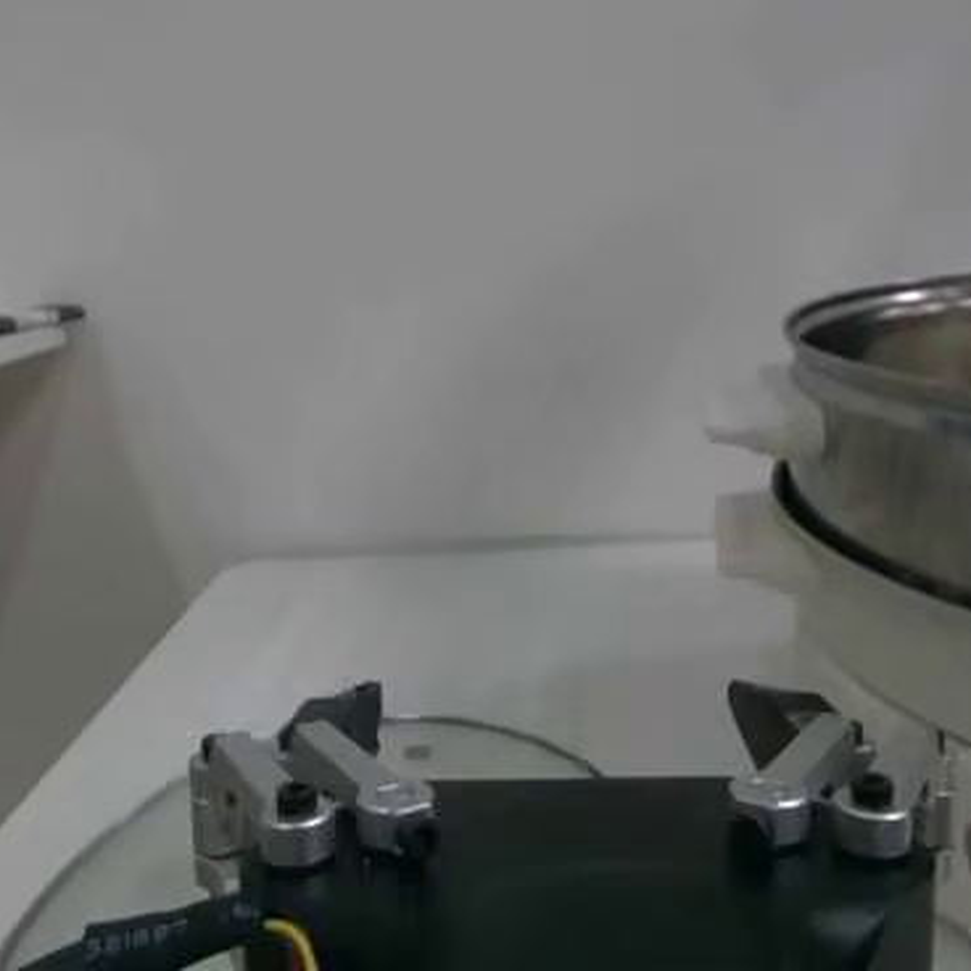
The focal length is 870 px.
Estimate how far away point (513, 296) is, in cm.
65.0
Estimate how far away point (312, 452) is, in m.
0.706
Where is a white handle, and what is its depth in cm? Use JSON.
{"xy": [763, 420], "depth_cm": 33.6}
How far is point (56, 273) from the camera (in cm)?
67.3
